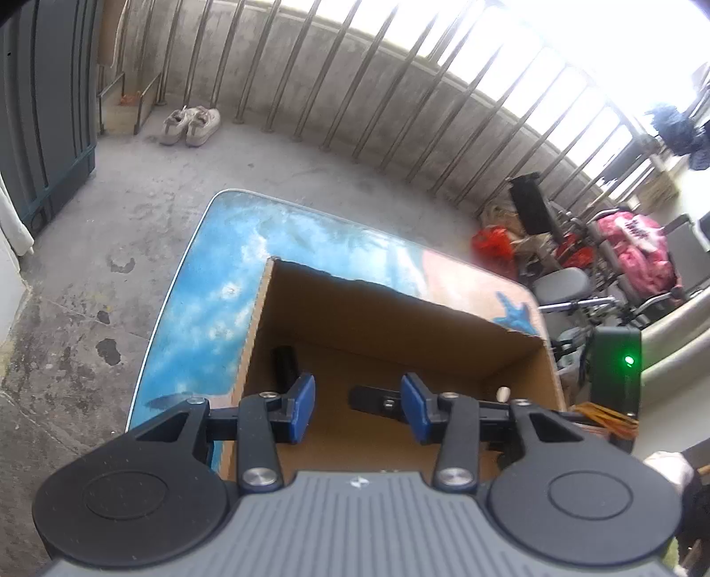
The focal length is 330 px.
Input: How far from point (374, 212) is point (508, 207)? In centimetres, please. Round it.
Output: 78 centimetres
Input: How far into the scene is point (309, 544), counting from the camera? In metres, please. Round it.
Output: 0.04 metres
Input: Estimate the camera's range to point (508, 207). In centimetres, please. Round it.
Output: 160 centimetres
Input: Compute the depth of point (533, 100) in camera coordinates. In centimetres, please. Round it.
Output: 117 centimetres
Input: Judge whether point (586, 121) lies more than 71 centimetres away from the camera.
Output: yes
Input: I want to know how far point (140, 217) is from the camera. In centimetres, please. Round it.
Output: 86 centimetres
